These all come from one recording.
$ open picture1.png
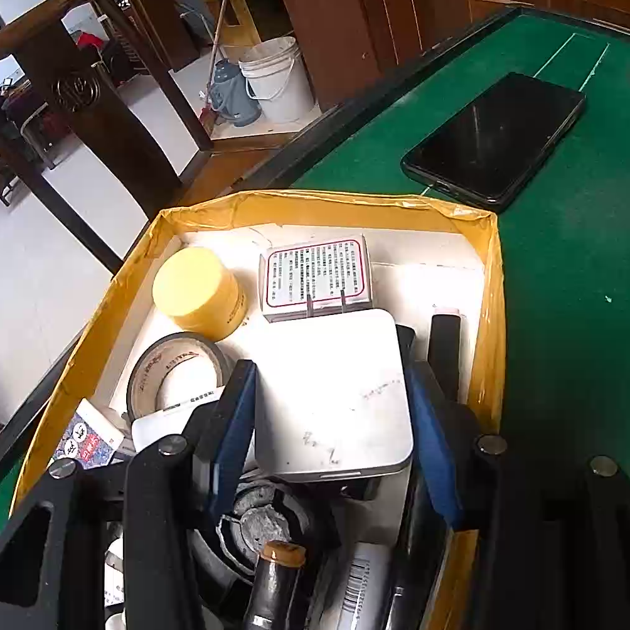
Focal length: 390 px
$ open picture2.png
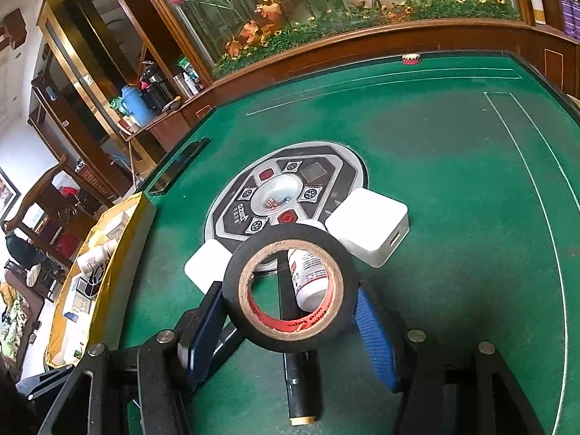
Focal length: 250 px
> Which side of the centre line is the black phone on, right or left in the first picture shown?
Right.
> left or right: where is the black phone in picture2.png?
Left.
